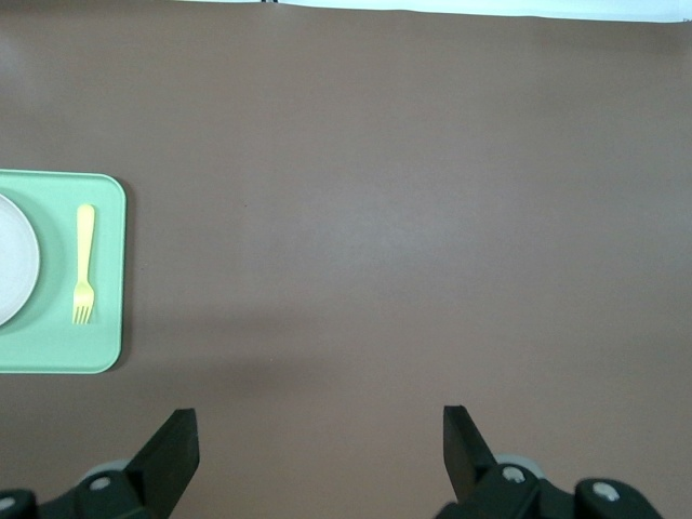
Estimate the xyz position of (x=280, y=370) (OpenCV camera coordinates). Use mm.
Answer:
(-94, 151, 580)

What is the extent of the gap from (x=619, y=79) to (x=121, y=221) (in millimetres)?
750

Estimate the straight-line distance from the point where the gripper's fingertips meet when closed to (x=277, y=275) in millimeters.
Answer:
429

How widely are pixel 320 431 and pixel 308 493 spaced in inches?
3.45

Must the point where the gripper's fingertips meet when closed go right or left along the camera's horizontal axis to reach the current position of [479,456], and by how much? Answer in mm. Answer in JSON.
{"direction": "right", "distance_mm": 47}

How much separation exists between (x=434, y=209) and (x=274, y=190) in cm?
22.8

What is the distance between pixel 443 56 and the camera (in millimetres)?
604

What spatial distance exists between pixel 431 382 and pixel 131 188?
0.497 m

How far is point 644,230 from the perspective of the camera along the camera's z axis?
626mm

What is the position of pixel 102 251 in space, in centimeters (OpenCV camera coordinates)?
(-33.1, -1.3, 55.9)

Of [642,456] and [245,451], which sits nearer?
[245,451]

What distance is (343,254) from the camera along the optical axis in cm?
58.9

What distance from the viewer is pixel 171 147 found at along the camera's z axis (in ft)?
1.874

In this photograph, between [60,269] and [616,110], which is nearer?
[60,269]

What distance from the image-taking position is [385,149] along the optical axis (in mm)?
595

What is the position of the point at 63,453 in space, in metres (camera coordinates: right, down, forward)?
(-0.383, 0.258, 0.556)

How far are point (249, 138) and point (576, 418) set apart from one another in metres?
0.625

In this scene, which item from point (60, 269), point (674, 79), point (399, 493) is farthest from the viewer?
point (674, 79)

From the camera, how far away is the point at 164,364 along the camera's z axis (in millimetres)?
568

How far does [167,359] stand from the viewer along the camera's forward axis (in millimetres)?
568

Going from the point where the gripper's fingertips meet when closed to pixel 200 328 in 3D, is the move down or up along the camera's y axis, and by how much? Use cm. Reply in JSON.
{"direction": "down", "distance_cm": 3.2}

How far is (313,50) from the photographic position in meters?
0.588

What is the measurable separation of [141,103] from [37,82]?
13.7 cm

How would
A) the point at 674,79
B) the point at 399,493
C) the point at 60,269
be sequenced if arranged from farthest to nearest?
the point at 674,79 > the point at 399,493 > the point at 60,269

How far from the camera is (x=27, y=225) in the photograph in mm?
548

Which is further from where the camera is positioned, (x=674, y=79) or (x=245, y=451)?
(x=674, y=79)

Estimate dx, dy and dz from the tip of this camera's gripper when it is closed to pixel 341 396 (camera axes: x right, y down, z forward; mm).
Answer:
(0, 130, 423)
